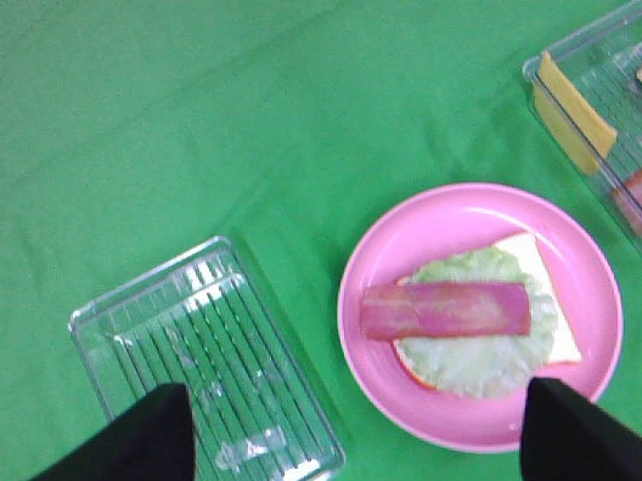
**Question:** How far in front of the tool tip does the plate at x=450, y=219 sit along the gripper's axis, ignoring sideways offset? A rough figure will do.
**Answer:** About 37 centimetres

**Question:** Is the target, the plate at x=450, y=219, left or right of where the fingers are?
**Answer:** Right

